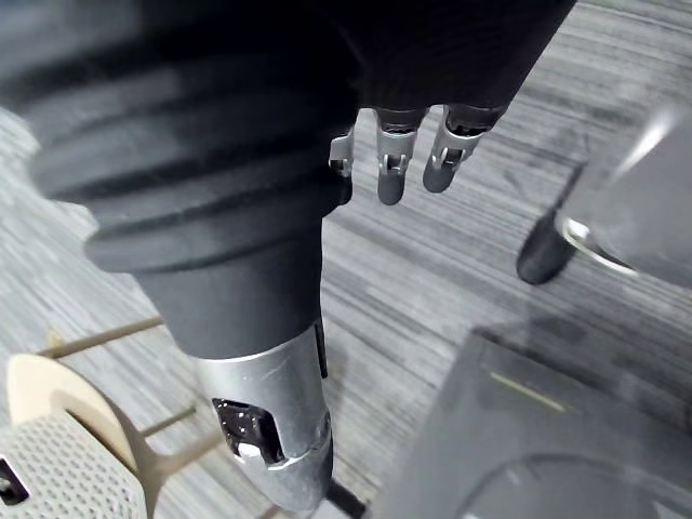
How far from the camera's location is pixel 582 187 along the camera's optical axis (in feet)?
0.603

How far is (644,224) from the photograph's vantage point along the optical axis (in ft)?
0.519

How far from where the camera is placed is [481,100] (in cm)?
9.5

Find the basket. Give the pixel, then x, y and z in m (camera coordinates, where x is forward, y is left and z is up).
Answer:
[53,487], at (0.353, 0.317, -0.241)

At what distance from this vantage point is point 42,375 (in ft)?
1.626

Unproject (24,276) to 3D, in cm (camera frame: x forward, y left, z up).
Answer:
(144.9, 141.5, -2.5)

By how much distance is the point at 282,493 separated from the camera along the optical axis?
0.310 feet

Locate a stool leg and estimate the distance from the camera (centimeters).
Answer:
(104,337), 62.8 centimeters

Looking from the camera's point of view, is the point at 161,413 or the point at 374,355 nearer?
the point at 374,355

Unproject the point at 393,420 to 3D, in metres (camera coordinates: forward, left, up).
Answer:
(0.682, -0.113, -0.312)

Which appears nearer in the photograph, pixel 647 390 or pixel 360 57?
pixel 360 57

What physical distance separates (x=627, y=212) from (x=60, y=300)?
5.731 ft

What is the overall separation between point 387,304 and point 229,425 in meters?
0.582

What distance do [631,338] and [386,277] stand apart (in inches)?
15.12

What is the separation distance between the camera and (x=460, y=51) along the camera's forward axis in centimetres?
7.3

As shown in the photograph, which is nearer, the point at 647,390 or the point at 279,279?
the point at 279,279

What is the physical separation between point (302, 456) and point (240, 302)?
53mm

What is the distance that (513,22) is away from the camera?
0.069 m

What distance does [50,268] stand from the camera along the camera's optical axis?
4.335 feet
